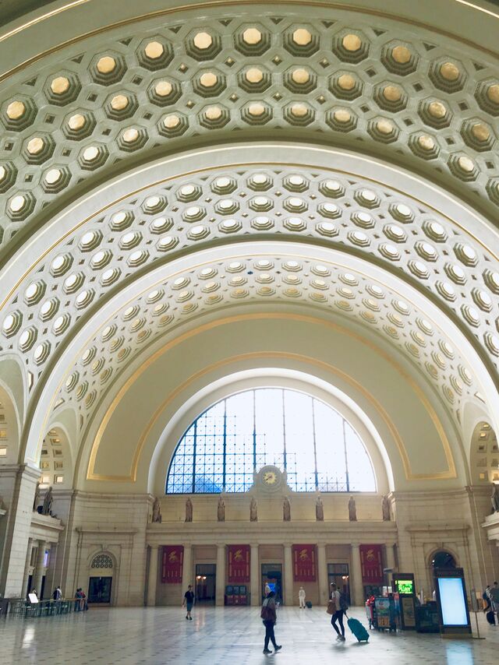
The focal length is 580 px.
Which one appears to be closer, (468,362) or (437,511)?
(468,362)

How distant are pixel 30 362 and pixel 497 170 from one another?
20.4 meters

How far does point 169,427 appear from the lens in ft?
118

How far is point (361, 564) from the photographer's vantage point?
33.5 meters

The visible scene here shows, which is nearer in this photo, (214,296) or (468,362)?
(468,362)

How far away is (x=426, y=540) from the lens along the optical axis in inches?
1280

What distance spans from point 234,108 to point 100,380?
19.0 m

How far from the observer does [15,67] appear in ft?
48.9

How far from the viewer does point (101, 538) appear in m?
32.8

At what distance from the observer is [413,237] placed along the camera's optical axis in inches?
965

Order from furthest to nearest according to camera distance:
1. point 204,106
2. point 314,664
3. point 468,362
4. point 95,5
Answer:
point 468,362, point 204,106, point 95,5, point 314,664

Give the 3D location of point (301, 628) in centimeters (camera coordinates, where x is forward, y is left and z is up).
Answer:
(1922, -173, -987)

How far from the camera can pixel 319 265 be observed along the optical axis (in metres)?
30.0

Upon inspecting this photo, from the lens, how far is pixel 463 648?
13.6 metres

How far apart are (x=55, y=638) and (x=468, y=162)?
18.8 metres

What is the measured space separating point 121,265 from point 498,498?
22627mm

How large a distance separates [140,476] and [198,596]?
773 centimetres

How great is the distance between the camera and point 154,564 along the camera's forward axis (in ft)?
109

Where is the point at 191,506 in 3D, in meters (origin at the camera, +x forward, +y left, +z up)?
(35.12, 3.54, -10.62)

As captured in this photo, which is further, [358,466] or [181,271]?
[358,466]

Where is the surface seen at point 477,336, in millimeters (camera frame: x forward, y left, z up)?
(26406, -10448, -196)

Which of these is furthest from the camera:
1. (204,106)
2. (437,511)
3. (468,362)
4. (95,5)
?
(437,511)

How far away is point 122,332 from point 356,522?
17.5 metres
